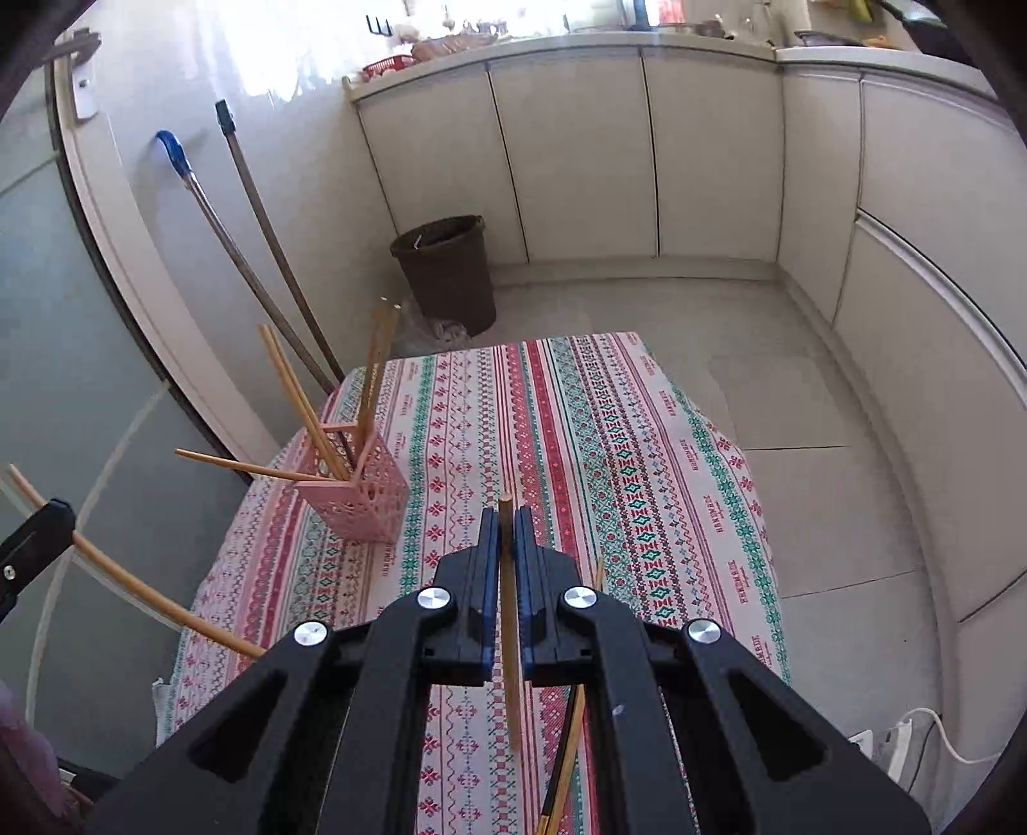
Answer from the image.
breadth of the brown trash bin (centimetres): 22
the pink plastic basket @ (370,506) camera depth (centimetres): 33
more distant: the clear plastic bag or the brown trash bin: clear plastic bag
